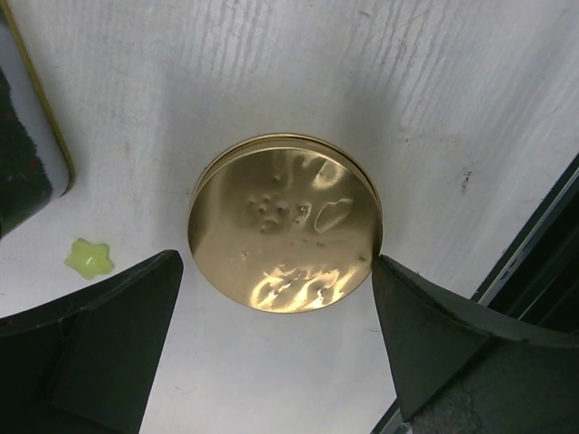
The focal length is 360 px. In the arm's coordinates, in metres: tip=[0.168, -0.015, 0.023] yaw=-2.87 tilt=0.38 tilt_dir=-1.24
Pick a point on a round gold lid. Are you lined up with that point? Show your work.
Round gold lid: at (286, 217)
Where the gripper would land: (275, 261)
Offset right in the picture ≈ 0.005 m
Offset up in the picture ≈ 0.025 m
Picture right, in the arm's axes = (cos(yaw), sin(yaw)) = (cos(-2.87), sin(-2.87)) = (-0.963, -0.268)
Picture up, in the arm's axes = (-sin(yaw), cos(yaw)) = (0.268, -0.963)
Move = offset right × picture right + offset up × picture up = 0.005 × (-0.963, -0.268) + 0.025 × (0.268, -0.963) = (0.002, -0.025) m
Target = tip + move = (0.168, -0.015) + (0.002, -0.025) = (0.170, -0.040) m
Distance to move = √(0.002² + (-0.025)²) = 0.025 m
Lined up (within 0.02 m)? 0.025 ≥ 0.02, so no
